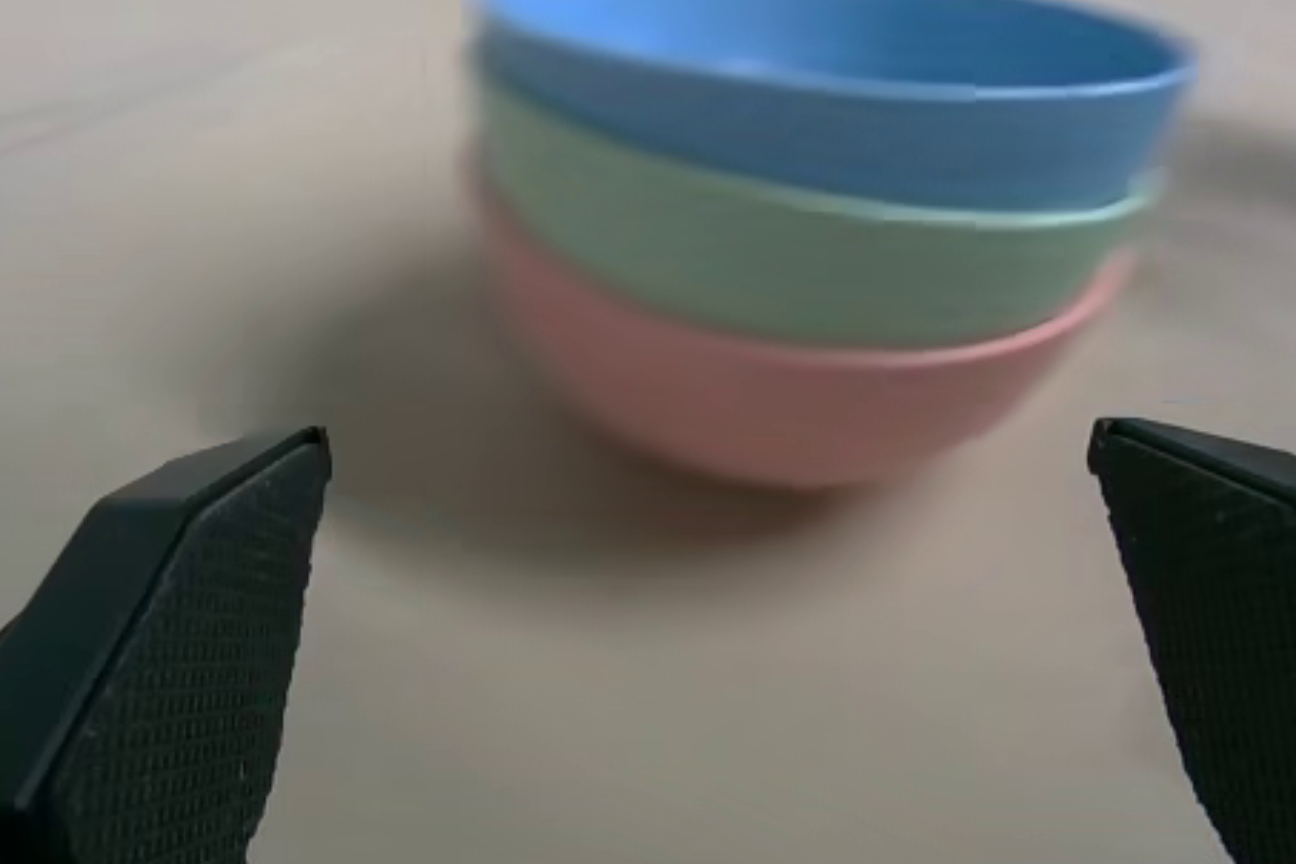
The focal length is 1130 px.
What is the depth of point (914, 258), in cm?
17.6
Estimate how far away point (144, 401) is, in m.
0.240
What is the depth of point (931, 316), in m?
0.182
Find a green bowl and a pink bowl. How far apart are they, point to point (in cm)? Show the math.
Green bowl: at (719, 250), depth ≈ 18.1 cm
Pink bowl: at (733, 407), depth ≈ 19.5 cm
Gap across the image ≈ 2.6 cm
Depth gap = 19.5 − 18.1 = 1.4 cm
Straight-line distance = √(gap across the image² + depth gap²) = √(2.6² + 1.4²) = 3.0 cm
